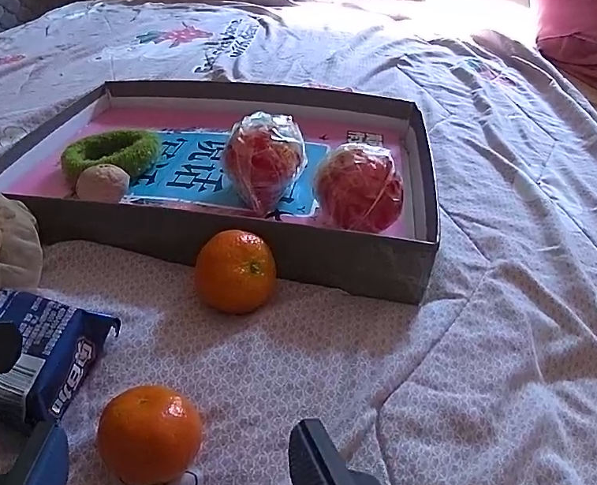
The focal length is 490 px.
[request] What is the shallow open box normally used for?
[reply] Holding or storing things.
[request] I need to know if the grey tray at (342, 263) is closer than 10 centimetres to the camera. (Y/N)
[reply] N
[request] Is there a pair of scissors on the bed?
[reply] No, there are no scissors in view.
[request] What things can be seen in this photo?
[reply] There are two oranges, a blue packet, and a shallow box holding two red items in clear wrapping, a fuzzy green ring and a small pale pink ball, all on a patterned cloth.
